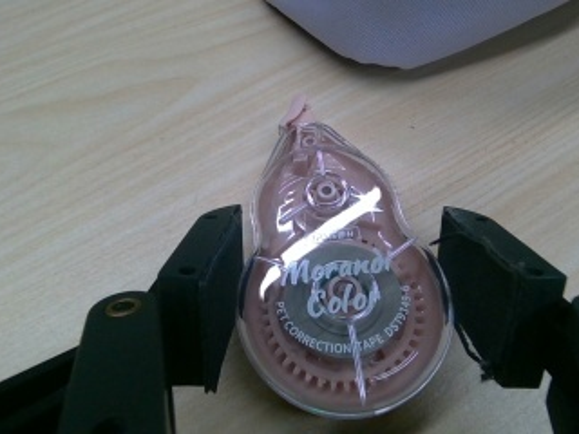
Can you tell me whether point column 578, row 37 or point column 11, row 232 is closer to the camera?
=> point column 11, row 232
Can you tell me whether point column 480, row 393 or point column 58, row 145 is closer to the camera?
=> point column 480, row 393
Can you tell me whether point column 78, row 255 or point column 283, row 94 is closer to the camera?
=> point column 78, row 255
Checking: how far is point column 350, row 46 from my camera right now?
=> 148 mm
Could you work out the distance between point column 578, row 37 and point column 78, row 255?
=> 211 mm
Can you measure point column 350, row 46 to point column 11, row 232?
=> 132 mm
